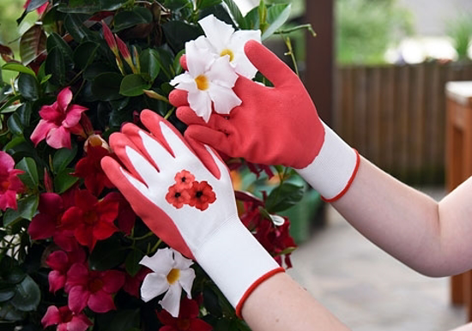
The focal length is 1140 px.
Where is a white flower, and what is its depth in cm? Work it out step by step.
Location: (208, 81)
Endpoints: (191, 40), (220, 113)
Size in the image = √((220 − 191)² + (113 − 40)²) = 79 px
Actual size ≈ 8.5 cm
Depth = focal length × actual size / size in the image = 1140 × 8.5 / 79 = 122.7 cm
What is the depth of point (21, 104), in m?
1.29
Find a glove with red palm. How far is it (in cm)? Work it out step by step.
Location: (189, 203)
Endpoints: (124, 126), (256, 285)
Size in the image = √((256 − 124)² + (285 − 126)²) = 207 px
Actual size ≈ 22.5 cm
Depth = focal length × actual size / size in the image = 1140 × 22.5 / 207 = 123.9 cm
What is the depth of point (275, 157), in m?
1.31
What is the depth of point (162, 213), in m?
1.22
